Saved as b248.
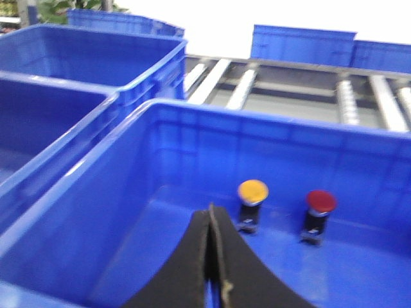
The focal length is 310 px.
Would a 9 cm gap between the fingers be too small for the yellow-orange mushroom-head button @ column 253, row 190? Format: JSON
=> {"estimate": false}
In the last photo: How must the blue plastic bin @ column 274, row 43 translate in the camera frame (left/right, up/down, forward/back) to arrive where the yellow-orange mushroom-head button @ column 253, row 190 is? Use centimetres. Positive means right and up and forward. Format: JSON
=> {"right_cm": -19.5, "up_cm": -45.9, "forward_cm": -79.5}
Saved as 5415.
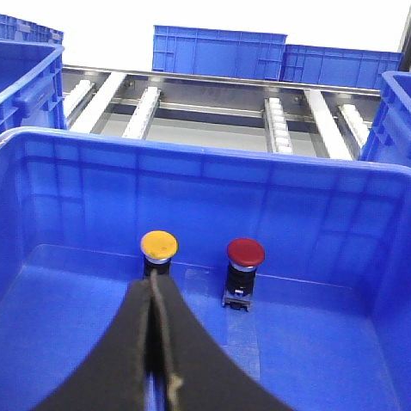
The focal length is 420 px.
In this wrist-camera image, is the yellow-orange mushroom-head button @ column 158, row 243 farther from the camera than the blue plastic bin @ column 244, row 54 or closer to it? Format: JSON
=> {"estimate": "closer"}
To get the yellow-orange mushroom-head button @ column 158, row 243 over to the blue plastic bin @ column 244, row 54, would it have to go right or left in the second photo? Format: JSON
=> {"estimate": "right"}
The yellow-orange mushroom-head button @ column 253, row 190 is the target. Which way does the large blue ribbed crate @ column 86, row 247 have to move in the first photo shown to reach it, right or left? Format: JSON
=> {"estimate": "right"}
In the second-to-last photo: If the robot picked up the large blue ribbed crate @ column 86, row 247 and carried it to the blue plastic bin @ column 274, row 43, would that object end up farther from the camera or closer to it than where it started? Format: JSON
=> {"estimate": "farther"}
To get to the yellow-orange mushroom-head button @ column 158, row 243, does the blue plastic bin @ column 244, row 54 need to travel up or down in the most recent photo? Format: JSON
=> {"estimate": "down"}
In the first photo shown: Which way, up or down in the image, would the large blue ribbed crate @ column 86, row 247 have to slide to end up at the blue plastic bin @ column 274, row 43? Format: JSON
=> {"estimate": "up"}
